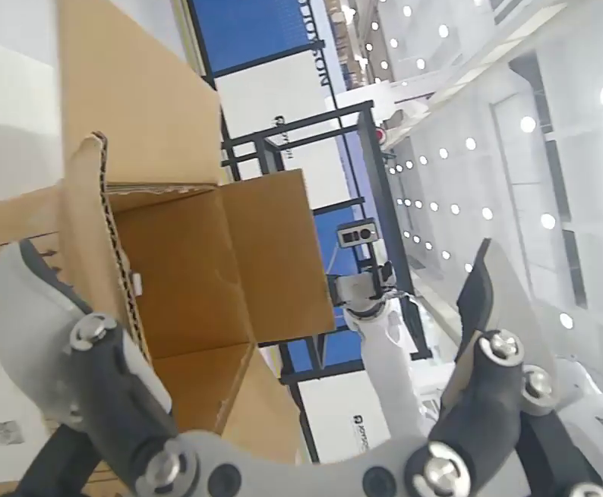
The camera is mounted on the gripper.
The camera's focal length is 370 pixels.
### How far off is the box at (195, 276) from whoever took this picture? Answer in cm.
The depth is 48 centimeters.

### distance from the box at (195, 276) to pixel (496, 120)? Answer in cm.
About 562 centimeters apart.

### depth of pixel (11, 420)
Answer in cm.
Roughly 21 centimeters.

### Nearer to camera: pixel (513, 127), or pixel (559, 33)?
Pixel (559, 33) is nearer the lens.

